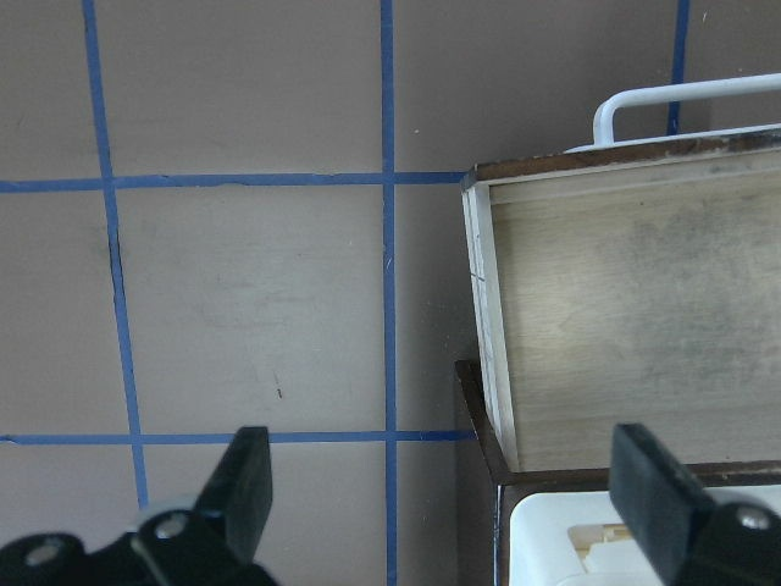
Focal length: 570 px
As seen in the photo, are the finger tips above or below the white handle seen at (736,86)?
The finger tips appear below the white handle seen at (736,86) in the photo.
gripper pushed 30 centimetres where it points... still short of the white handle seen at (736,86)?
No.
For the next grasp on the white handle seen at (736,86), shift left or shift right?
Hmm, right.
